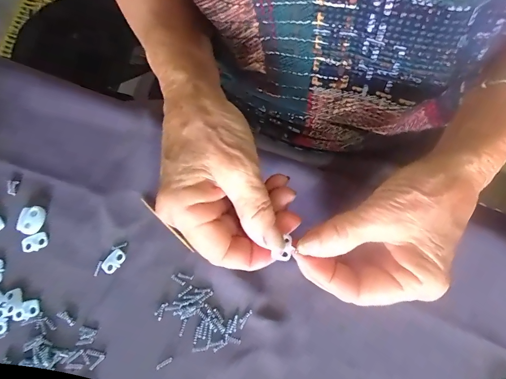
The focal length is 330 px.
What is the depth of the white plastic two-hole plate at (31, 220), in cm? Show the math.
Opposite edges: (17, 220), (45, 220)
Actual size ≈ 2.2 cm
Size in pixels = 45 − 17 = 28 px
Depth = focal length × actual size ÷ size in pixels = 330 × 2.2 ÷ 28 = 25.9 cm
